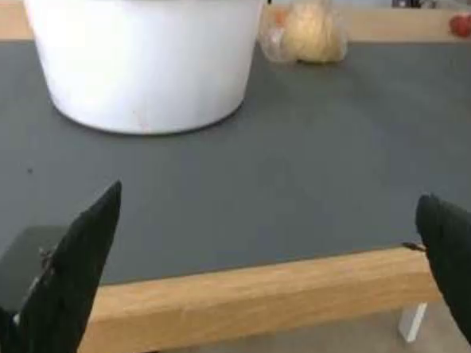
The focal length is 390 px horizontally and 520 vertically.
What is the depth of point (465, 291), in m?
0.10
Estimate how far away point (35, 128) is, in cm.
31.5
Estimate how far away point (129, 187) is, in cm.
26.3
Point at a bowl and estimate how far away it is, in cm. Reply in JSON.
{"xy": [145, 38], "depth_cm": 27.7}
